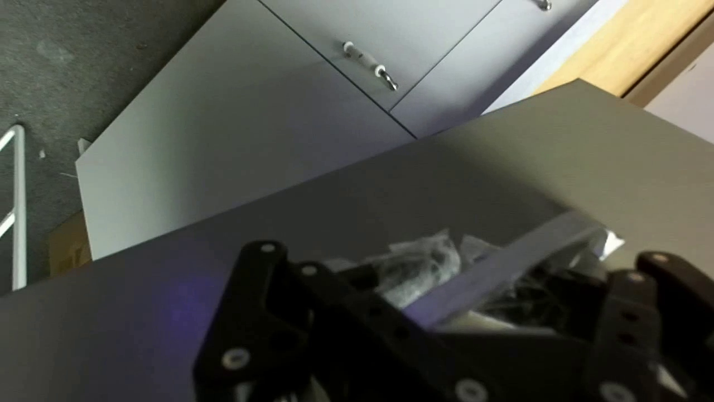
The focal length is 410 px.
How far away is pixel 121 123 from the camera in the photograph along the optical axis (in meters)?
0.87

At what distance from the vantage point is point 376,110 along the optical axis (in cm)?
58.0

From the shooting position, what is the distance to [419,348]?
79mm

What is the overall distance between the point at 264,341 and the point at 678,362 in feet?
0.31

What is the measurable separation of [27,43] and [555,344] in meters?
1.07

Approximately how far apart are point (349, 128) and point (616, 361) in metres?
0.54

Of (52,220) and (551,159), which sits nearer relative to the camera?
(551,159)

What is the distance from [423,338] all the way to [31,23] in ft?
3.42

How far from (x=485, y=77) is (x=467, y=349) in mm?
513

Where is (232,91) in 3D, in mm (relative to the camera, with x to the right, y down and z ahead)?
(-229, -199, 737)

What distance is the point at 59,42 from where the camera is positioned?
840 millimetres

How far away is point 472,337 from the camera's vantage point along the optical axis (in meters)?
0.09

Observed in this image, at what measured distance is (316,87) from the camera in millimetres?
645

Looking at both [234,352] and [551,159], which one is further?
[551,159]

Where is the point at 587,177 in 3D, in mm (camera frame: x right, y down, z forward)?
(114, -12, 206)

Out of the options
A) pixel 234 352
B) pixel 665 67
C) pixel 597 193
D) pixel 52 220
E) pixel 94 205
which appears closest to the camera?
pixel 234 352

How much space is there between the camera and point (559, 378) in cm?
7.7

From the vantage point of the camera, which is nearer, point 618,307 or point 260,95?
point 618,307

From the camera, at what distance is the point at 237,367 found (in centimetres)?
8.1

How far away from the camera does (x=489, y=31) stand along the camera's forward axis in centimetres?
54.9

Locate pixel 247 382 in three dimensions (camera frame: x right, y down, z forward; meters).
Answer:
(-0.022, 0.035, 0.079)

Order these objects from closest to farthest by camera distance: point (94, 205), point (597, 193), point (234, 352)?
point (234, 352)
point (597, 193)
point (94, 205)

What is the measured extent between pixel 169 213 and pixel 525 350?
0.70m
